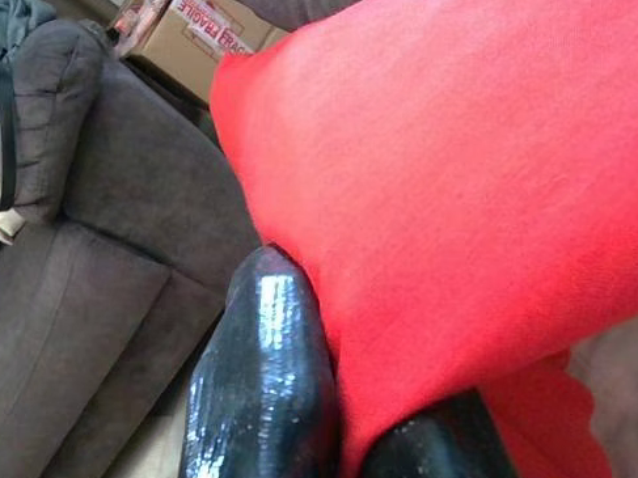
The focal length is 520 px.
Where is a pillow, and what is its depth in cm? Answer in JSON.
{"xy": [59, 59], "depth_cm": 69.1}
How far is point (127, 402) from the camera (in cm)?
100.0
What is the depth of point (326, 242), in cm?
6.7
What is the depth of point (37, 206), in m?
0.77
